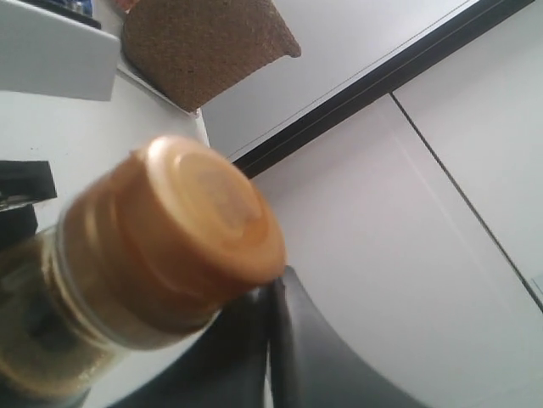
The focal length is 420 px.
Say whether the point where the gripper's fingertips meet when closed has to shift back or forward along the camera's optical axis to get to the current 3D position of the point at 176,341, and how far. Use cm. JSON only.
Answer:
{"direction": "back", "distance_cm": 3.1}

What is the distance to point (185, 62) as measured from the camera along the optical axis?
2.278 ft

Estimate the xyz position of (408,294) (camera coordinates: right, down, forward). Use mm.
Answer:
(317, 248, 963)

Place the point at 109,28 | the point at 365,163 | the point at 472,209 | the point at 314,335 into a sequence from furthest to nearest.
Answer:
1. the point at 365,163
2. the point at 472,209
3. the point at 109,28
4. the point at 314,335

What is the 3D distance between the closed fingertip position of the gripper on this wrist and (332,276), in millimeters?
984

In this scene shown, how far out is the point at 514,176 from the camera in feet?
3.113

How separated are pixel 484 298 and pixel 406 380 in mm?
236

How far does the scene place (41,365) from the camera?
9.5cm

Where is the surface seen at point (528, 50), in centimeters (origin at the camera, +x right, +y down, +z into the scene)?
(63.4, -33.3, 103.7)

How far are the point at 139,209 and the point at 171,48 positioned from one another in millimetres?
656

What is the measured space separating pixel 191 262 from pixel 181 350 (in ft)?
1.301

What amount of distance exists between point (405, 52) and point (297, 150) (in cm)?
41.1

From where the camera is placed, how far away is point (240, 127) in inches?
51.05

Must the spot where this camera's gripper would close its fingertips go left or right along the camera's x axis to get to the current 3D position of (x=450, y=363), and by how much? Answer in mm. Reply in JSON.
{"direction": "right", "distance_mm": 369}

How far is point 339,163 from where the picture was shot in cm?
120.2

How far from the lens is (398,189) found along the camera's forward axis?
3.552 ft

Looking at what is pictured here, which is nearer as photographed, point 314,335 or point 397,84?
point 314,335

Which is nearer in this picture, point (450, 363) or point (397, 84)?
point (450, 363)

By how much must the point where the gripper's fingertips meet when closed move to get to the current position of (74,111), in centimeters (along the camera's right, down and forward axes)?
(-22.3, -11.7, 36.1)

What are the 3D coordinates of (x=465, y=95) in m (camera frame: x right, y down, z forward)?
(0.500, -0.231, 1.080)

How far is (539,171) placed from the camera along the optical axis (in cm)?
92.7

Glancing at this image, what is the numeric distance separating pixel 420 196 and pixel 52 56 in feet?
3.366

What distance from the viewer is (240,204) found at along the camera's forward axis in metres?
0.093

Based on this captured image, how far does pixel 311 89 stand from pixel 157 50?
61.2 centimetres

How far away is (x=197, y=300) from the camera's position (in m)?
0.082

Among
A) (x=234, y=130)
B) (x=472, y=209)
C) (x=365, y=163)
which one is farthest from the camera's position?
(x=234, y=130)
